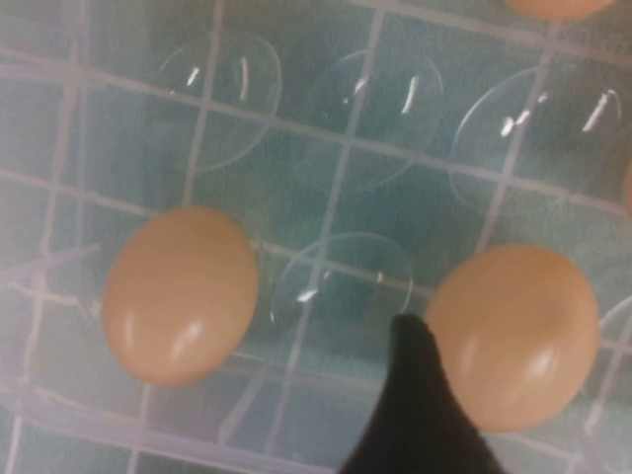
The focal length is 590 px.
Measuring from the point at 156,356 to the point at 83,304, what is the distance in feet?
0.225

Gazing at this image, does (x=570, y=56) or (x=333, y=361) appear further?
(x=333, y=361)

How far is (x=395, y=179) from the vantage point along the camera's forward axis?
188mm

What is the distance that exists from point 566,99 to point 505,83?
1.8cm

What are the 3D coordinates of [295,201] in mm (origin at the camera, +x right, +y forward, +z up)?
(-4, 196, 14)

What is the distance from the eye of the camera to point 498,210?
7.25 inches

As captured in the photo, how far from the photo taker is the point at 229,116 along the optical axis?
0.194 metres

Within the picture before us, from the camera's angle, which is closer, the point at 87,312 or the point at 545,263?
the point at 545,263

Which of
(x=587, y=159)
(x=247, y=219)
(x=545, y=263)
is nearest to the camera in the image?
(x=545, y=263)

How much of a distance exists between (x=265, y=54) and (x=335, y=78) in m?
0.023

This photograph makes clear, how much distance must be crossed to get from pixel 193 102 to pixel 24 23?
2.40 inches

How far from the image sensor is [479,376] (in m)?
0.156

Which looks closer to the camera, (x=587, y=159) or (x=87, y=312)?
(x=587, y=159)

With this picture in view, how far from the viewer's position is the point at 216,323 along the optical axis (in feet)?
0.552

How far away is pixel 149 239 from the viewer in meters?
0.171

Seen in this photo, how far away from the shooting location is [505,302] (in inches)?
6.03

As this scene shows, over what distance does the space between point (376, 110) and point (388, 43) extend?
1.9cm

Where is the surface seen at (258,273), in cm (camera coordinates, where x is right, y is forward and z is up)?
(-1.7, 20.3, -1.0)

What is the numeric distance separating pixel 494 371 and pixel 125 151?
13.7cm

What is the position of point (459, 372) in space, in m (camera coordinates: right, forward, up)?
(0.040, 0.158, -0.034)

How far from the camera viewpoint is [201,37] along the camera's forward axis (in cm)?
19.0

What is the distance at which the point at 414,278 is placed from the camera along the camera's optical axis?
19.3cm

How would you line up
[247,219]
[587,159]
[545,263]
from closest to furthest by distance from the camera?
[545,263], [587,159], [247,219]
